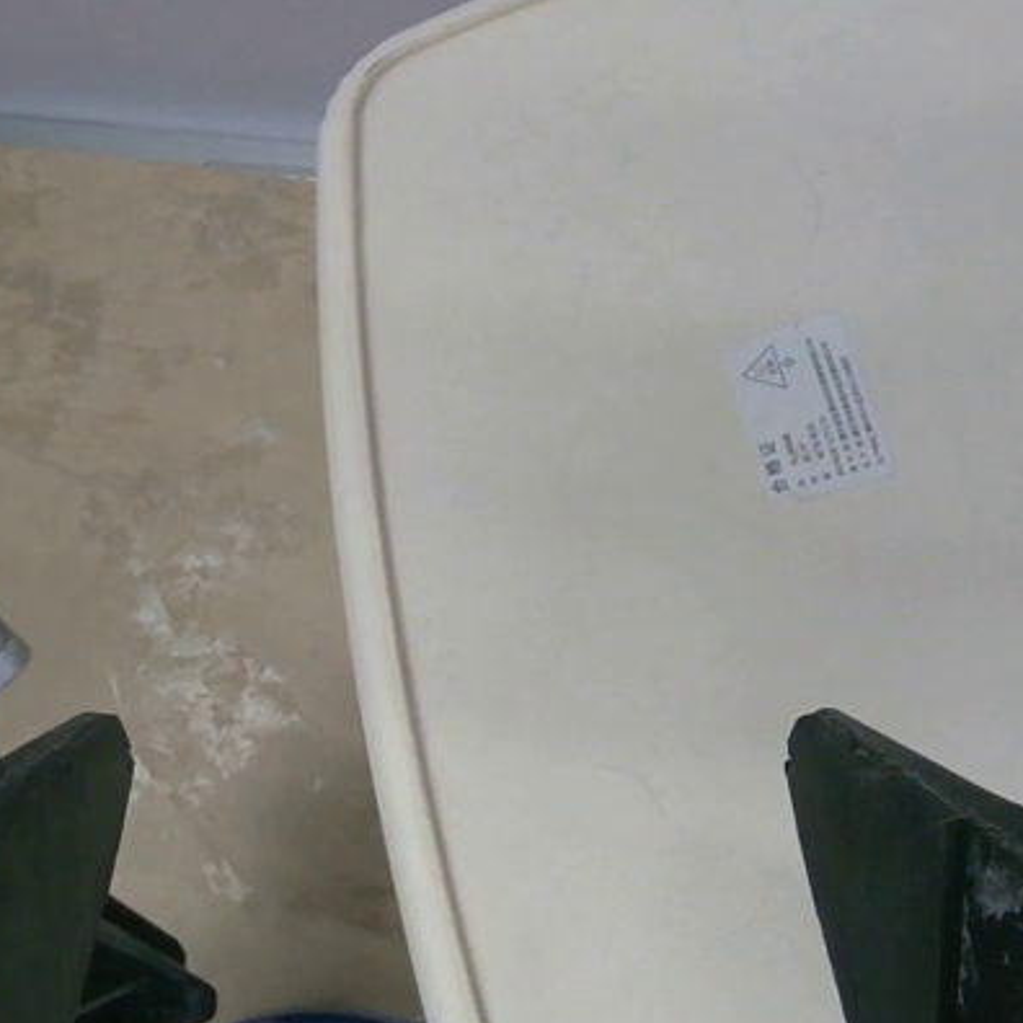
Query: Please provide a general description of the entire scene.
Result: A large, pale cream panel with a raised, rounded rim fills much of the view, and a white printed label is attached to its surface. To the left is a worn tan surface with whitish scuff marks, bordered by a pale strip and a greyish area at the top. Two dark gripper fingers extend into the view from the lower left and lower right.
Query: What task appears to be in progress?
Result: The gripper appears to be positioned near a large cream-coloured object, but the exact task is unclear.
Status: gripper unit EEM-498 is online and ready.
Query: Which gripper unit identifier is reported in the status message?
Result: EEM-498
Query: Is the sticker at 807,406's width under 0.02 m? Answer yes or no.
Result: No.
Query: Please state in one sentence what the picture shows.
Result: The picture shows a cream-coloured, smooth-surfaced object bearing a printed label, seen between two dark gripper fingers above a scuffed tan surface.
